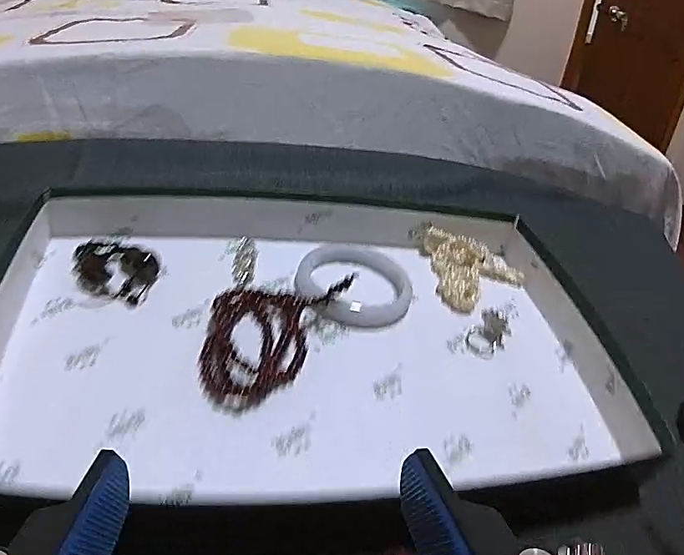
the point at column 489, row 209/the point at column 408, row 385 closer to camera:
the point at column 408, row 385
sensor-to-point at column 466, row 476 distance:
21 cm
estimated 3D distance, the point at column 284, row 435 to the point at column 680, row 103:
281 cm
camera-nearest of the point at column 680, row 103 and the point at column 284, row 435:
the point at column 284, row 435
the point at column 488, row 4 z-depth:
176 cm
